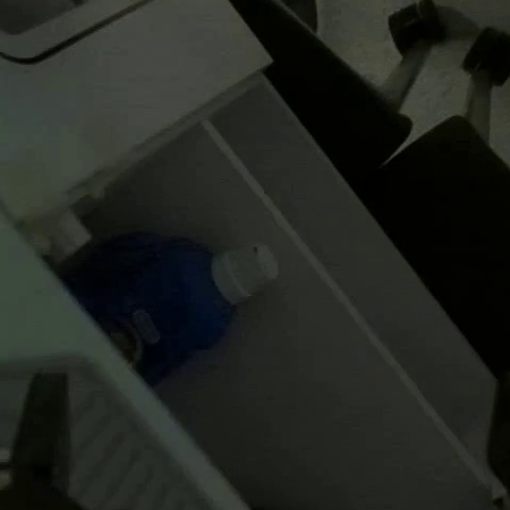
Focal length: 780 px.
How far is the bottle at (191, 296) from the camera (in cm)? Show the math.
Real size ≈ 6.7 cm
Edge pixels: (138, 233), (223, 333)
Size in pixels = √((223 - 138)² + (333 - 233)²) = 131 px
Depth = focal length · real size / size in pixels = 780 · 6.7 / 131 = 39.9 cm
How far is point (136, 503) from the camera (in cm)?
18.4
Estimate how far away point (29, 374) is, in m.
0.18
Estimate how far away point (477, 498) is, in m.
0.38
